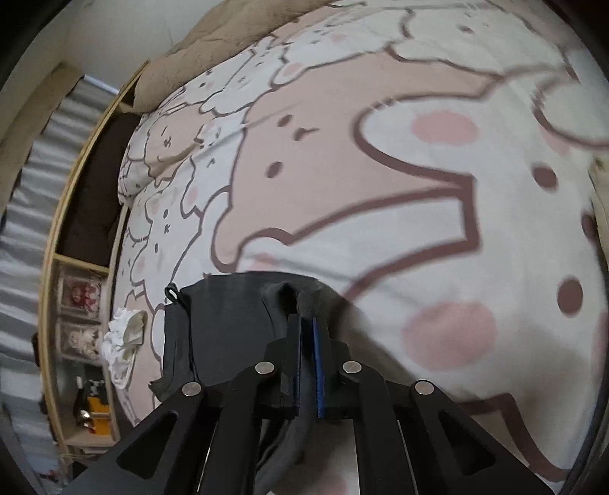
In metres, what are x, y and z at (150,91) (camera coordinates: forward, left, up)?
(0.571, 0.607, 0.656)

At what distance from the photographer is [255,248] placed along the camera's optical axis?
238 mm

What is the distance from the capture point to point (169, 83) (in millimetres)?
559

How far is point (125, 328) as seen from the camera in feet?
1.162

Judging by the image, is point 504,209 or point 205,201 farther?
point 205,201

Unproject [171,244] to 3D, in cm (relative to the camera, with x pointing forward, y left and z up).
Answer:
(40.2, 26.7, 3.2)

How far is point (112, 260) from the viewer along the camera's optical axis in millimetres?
623

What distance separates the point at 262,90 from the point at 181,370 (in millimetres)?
486

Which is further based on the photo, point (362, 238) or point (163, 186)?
point (163, 186)

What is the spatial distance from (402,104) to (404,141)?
5.0 cm

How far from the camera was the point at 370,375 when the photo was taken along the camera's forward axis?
72mm

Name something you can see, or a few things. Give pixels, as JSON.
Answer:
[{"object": "wooden shelf", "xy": [76, 265]}]

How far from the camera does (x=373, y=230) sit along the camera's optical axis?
0.553 ft

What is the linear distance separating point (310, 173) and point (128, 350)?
535 mm

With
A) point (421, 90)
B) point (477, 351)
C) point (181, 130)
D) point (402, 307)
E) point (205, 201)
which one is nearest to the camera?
point (477, 351)

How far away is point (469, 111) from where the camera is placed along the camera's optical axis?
13.5cm

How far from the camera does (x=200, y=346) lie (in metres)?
0.253

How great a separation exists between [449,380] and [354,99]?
0.902 feet
